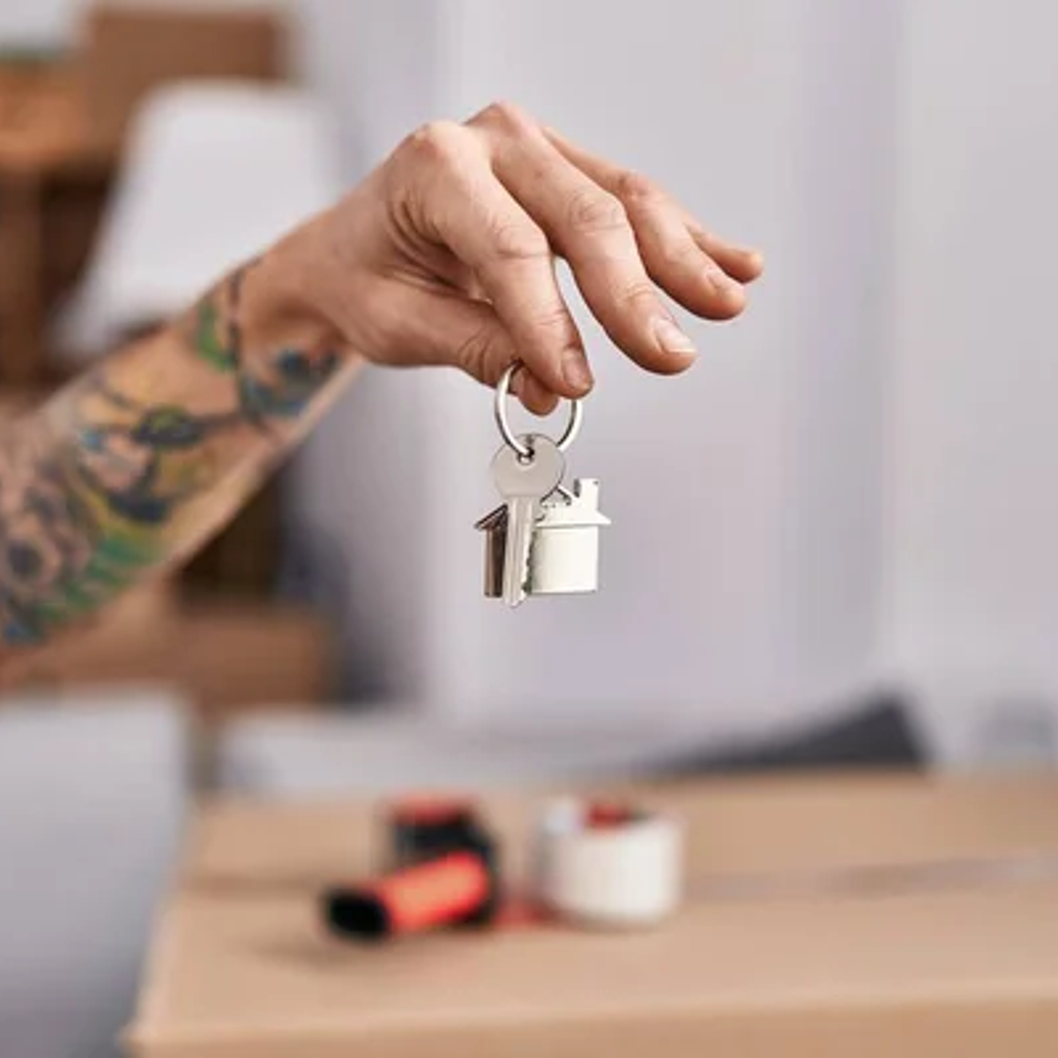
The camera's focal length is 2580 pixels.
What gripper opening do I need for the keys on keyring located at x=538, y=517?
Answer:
0.044 m
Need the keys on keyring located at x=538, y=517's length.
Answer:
0.082 m
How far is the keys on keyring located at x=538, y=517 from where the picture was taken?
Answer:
0.924 m
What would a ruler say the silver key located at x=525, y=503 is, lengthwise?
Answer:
0.061 m
